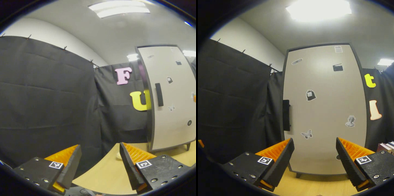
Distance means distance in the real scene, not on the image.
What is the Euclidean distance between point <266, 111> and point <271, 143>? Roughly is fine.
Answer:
57 centimetres.
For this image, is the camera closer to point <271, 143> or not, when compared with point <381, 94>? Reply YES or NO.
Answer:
NO.
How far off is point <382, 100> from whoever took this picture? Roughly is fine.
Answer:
71 centimetres.
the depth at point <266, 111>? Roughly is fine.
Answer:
133 centimetres.
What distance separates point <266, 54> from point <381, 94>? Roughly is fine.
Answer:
249 centimetres.
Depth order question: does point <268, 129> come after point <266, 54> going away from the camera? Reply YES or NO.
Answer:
NO.
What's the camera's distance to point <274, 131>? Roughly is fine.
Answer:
119 centimetres.
